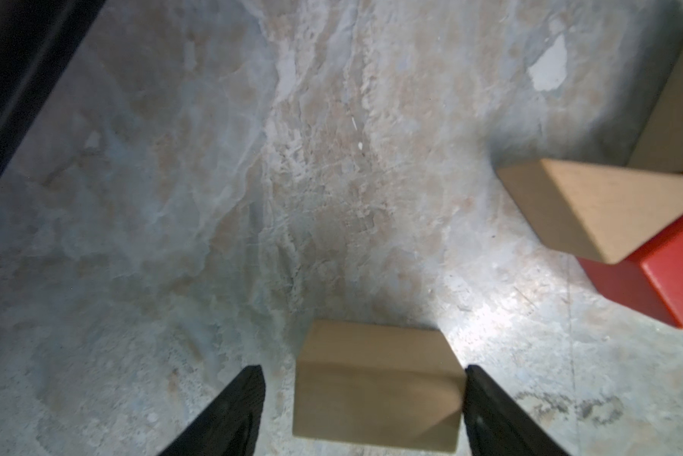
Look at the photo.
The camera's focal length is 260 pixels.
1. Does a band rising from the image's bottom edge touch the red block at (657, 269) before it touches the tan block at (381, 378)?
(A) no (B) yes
A
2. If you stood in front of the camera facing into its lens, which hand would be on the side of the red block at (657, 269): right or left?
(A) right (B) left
B
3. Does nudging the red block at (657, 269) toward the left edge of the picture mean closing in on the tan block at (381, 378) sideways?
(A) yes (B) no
A
